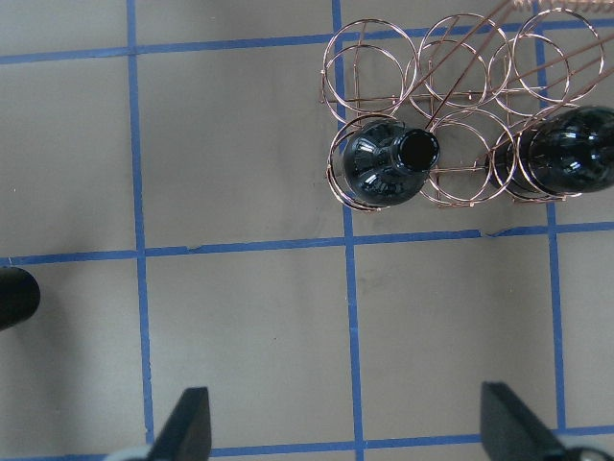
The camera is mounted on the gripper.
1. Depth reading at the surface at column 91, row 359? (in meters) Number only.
0.527
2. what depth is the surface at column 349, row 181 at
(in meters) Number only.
0.371
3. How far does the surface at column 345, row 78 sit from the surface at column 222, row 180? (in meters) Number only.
0.189
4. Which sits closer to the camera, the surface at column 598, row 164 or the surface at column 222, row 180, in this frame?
surface at column 598, row 164
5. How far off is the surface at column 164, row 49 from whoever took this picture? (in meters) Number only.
0.528
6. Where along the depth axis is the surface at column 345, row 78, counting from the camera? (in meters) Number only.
0.525
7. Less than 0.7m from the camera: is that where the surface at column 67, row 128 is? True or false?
True
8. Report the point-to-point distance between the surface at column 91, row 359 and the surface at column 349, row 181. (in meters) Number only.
0.382
